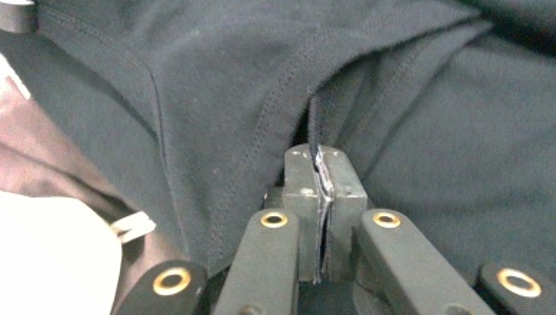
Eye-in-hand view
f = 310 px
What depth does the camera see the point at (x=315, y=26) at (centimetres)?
Looks like 13cm.

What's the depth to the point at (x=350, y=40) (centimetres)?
Estimated at 12cm.

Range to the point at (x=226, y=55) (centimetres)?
It's about 13cm away.

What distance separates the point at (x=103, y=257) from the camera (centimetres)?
The camera is 23cm from the point at (x=103, y=257).

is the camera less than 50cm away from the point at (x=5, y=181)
Yes.

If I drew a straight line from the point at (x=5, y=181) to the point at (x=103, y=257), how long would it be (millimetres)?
The distance is about 98mm.

